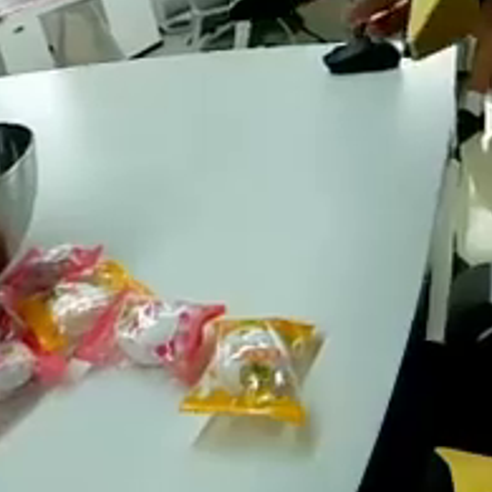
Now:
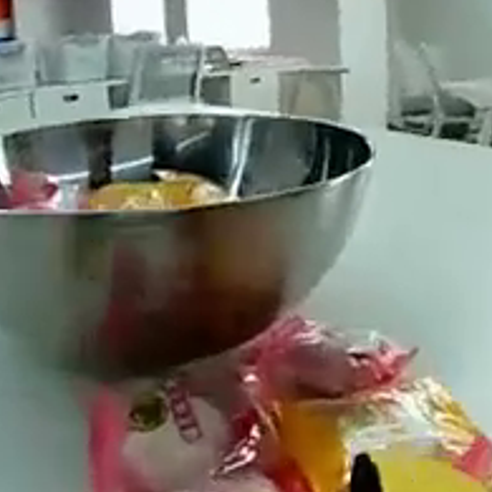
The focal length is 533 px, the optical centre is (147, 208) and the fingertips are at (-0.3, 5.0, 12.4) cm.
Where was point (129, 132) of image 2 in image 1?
out of view
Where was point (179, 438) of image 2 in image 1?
out of view
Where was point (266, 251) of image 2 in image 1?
out of view
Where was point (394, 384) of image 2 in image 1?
[81, 272]
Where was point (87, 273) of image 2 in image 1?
out of view
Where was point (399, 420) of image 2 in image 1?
[79, 291]
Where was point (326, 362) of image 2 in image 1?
[43, 272]
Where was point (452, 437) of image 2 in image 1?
[108, 294]
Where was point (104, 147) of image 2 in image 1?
out of view
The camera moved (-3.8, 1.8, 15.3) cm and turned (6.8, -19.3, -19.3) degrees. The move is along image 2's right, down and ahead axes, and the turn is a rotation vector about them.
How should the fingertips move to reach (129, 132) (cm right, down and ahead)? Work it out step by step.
Same point in image 1: out of view, so can't triangulate
Depth ≈ 31.3 cm
Right of the camera = (x - centre x) * depth / focal length = (129 - 147) * 31.3 / 533 = -1.1 cm
Down from the camera = (y - centre y) * depth / focal length = (132 - 208) * 31.3 / 533 = -4.5 cm
Offset = (right, down, depth) - fingertips = (-1.1, -4.5, 31.3) - (-0.3, 5.0, 12.4) = (-0.8, -9.5, 18.9) cm
Between the fingers? no
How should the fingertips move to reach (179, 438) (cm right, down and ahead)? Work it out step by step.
Same point in image 1: out of view, so can't triangulate
Depth ≈ 14.9 cm
Right of the camera ≈ 1.0 cm
Down from the camera ≈ 6.9 cm
Offset = (right, down, depth) - fingertips = (1.0, 6.9, 14.9) - (-0.3, 5.0, 12.4) = (1.3, 1.9, 2.5) cm
Between the fingers? no
